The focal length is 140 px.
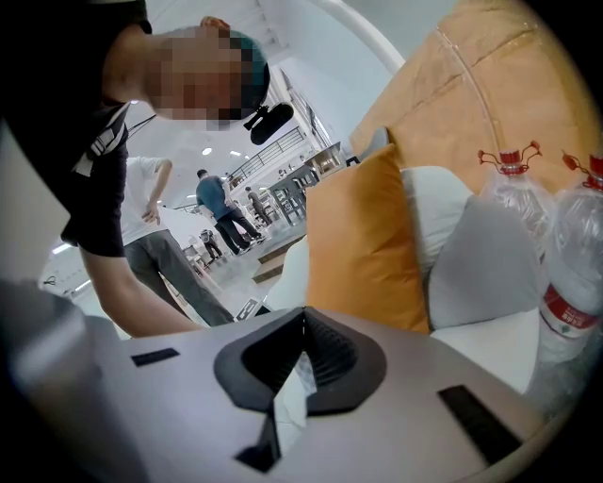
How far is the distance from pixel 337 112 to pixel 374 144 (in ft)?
3.252

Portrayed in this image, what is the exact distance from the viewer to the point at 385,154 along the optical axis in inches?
13.12

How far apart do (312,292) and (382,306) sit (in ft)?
0.701

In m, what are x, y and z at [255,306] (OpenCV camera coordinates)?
(-0.084, 0.122, 0.238)

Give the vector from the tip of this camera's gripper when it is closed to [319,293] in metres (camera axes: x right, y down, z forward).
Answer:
(0.059, 0.108, 0.295)

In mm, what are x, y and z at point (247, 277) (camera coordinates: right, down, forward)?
(-867, 615, 2133)

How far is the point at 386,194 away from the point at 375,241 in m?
0.128

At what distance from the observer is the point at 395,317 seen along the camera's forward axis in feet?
0.885

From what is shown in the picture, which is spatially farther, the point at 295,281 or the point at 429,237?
the point at 295,281

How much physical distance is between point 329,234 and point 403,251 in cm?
20.0

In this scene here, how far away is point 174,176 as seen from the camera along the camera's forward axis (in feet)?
14.976

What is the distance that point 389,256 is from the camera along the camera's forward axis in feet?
0.974

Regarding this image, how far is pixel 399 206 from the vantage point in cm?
31.8

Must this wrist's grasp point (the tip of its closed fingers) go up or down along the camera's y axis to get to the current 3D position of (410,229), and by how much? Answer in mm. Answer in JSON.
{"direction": "up", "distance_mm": 77}

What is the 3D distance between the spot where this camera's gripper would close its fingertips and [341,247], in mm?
282

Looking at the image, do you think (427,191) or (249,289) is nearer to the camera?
(427,191)

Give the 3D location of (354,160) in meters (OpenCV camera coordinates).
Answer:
(0.505, -0.750, 1.222)

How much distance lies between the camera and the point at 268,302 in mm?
639

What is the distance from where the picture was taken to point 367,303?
301mm

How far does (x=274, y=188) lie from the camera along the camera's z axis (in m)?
2.453

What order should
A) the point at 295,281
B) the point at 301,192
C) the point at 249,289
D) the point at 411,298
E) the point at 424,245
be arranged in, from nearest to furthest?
1. the point at 411,298
2. the point at 424,245
3. the point at 295,281
4. the point at 249,289
5. the point at 301,192

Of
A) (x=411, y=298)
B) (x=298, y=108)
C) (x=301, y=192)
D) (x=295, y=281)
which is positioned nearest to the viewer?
(x=411, y=298)

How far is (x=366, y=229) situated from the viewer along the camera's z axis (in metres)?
0.325

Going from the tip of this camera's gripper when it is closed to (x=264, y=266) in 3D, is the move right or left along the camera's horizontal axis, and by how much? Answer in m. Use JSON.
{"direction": "left", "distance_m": 0.510}

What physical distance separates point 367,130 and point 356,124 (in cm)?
31.8

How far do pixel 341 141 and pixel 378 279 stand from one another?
96.20 inches

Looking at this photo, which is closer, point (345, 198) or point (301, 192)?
point (345, 198)
